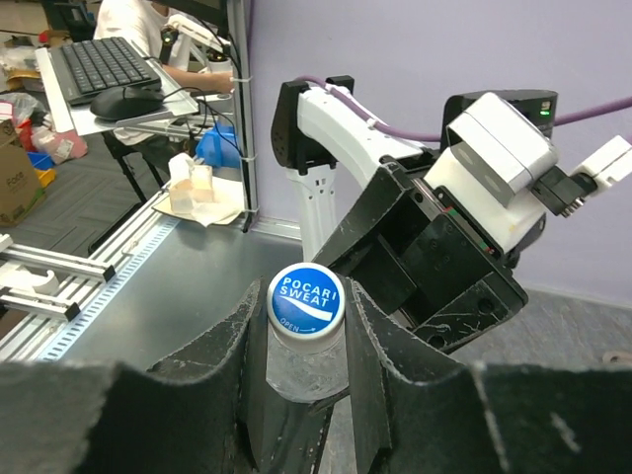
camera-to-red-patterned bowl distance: not visible
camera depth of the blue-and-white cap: 14 centimetres
